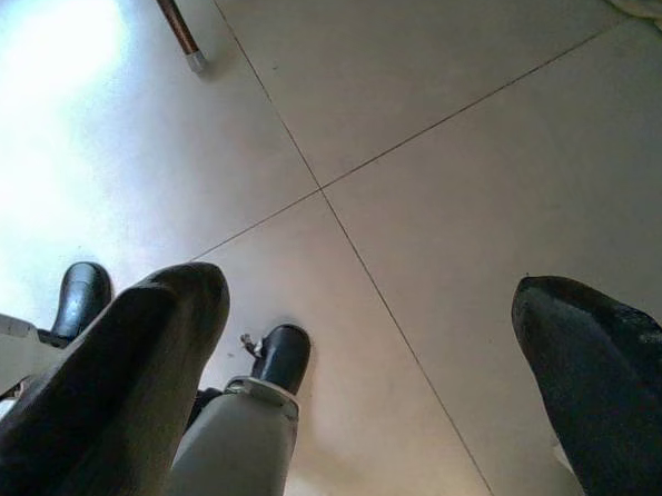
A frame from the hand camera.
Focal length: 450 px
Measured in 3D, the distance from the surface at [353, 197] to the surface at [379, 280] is 0.13 m.
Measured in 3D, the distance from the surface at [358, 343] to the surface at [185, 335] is 0.58 m.
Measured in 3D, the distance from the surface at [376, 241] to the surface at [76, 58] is 0.52 m.
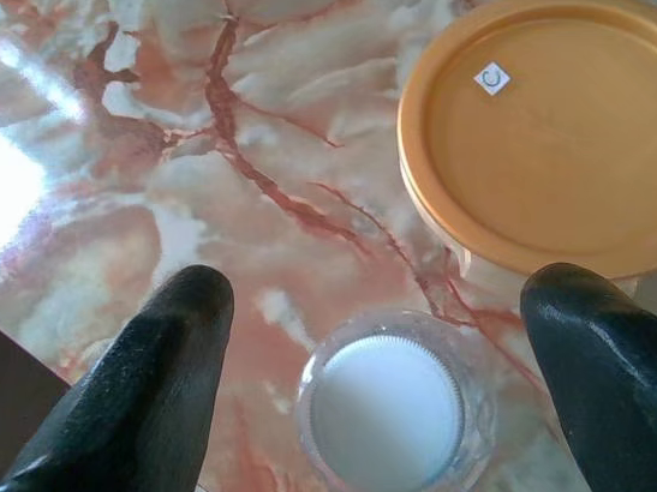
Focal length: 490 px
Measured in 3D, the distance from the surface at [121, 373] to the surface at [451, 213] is 0.14 m.
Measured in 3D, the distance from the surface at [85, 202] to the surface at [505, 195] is 0.23 m.
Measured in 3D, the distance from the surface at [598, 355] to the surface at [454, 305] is 0.16 m.
